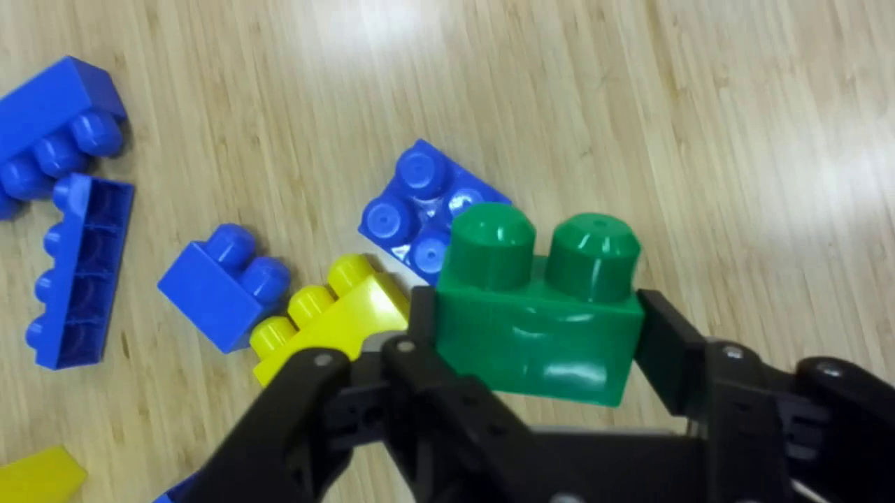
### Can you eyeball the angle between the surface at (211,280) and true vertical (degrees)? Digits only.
84

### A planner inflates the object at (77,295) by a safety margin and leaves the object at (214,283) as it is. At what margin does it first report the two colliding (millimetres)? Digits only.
53

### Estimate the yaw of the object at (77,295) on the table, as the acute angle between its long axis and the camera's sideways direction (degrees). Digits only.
76

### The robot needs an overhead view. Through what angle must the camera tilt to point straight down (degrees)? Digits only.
10

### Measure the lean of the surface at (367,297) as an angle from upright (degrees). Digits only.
85

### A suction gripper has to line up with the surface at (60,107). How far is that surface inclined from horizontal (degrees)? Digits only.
0

